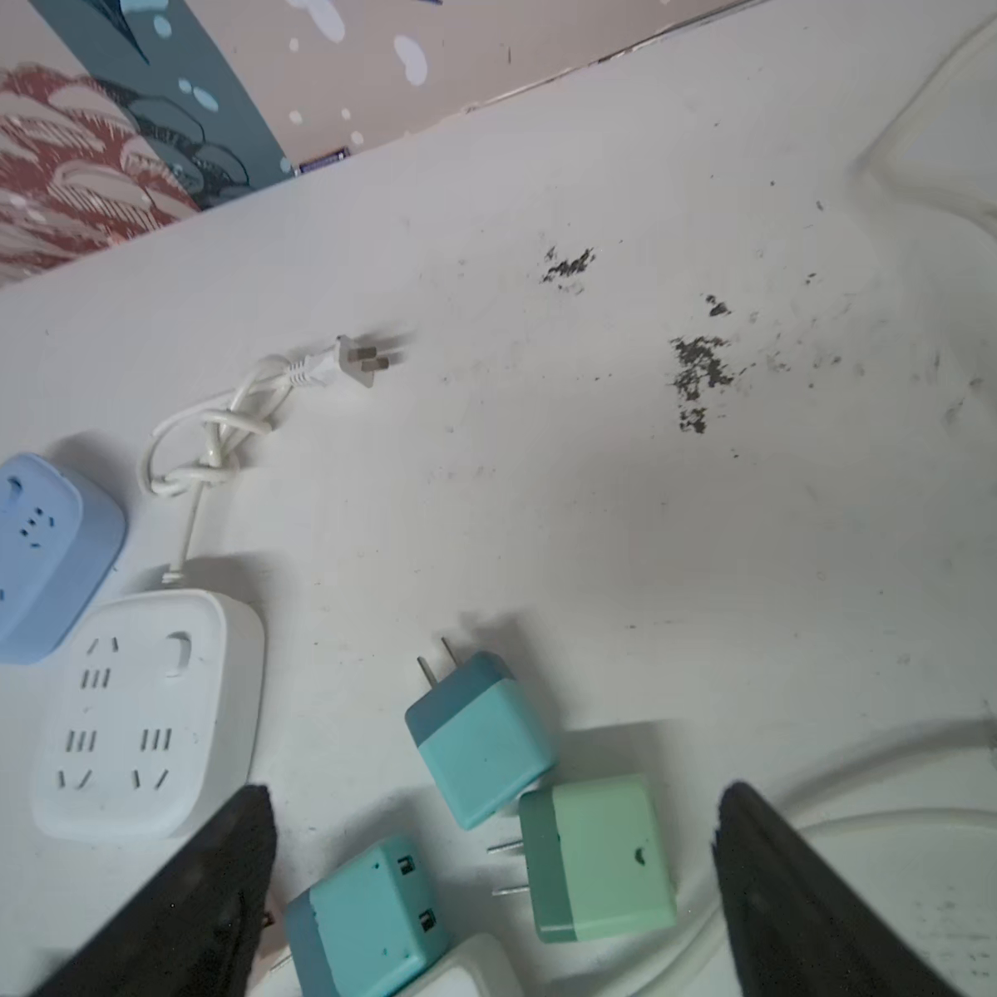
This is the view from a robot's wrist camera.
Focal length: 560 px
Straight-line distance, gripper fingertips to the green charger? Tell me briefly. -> The green charger sits 11.5 cm from the gripper's fingertips.
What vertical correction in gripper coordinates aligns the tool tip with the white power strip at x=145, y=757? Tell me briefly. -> Move the gripper 11.3 cm down.
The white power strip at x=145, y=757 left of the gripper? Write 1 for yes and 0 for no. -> 1
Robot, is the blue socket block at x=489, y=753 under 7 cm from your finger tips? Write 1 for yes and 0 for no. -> 0
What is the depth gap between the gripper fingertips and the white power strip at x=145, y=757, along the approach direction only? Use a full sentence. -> Along the gripper's pointing direction, the white power strip at x=145, y=757 lies ahead of the fingertips by 10.4 cm.
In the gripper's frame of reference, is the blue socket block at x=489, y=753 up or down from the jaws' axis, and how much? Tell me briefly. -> The gripper should go 8.3 cm down.
